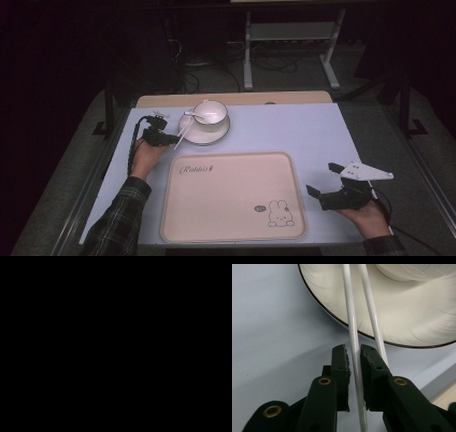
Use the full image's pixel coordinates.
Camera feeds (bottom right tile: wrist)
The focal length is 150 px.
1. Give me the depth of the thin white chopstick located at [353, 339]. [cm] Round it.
10 cm
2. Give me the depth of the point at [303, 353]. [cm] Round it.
13 cm
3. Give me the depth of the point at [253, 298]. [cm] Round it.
14 cm
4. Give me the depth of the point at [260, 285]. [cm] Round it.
14 cm
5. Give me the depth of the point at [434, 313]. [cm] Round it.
15 cm
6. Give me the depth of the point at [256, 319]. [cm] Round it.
13 cm
